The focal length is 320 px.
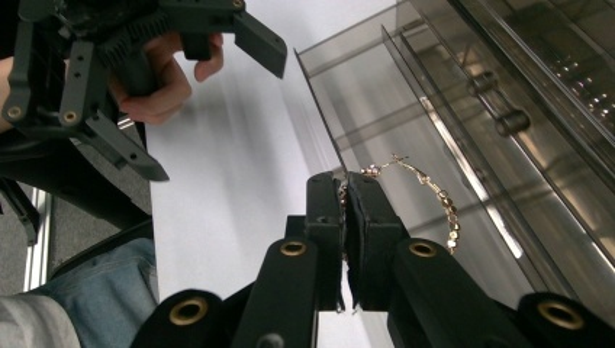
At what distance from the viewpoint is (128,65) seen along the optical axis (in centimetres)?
21.3

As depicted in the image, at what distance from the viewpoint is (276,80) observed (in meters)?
0.30

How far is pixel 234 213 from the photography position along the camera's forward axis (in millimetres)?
258

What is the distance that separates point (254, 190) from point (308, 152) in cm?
5.4

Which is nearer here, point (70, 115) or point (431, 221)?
point (70, 115)

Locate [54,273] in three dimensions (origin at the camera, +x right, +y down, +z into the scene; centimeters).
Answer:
(-38.9, 15.3, 48.1)

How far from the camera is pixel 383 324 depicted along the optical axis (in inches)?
7.92

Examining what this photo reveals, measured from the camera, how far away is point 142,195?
1071 mm

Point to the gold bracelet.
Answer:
(427, 196)

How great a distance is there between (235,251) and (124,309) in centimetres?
19.5

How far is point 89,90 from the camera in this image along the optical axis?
15.5 cm

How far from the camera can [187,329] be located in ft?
0.16

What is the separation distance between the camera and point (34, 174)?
37.7 centimetres

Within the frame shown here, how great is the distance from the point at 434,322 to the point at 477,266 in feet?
0.59

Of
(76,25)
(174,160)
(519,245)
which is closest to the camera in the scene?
(76,25)

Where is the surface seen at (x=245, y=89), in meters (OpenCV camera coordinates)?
(-0.060, -0.083, 0.309)

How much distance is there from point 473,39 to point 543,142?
0.201ft

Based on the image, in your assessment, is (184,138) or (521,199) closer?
(521,199)
